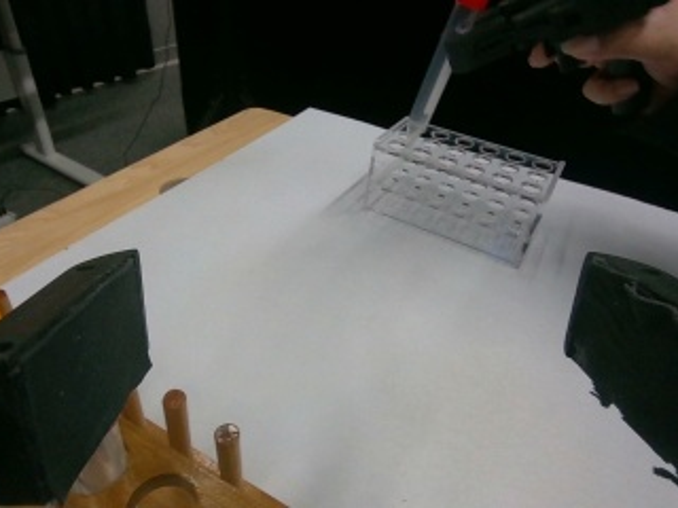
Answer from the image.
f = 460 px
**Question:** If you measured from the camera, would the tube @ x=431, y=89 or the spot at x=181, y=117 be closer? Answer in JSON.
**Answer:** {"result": "tube @ x=431, y=89"}

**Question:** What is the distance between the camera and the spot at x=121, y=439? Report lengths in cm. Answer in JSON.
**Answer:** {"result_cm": 16.2}

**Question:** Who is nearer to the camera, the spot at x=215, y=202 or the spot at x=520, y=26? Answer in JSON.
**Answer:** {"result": "spot at x=520, y=26"}

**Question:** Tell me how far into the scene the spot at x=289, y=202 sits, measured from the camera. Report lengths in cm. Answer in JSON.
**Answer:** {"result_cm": 45.7}

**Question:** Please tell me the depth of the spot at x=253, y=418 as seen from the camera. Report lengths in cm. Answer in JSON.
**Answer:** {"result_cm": 26.9}

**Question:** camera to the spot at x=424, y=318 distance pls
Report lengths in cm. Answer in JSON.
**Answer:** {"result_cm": 35.0}

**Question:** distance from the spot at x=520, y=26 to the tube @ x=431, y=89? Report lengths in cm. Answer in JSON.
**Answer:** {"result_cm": 7.1}

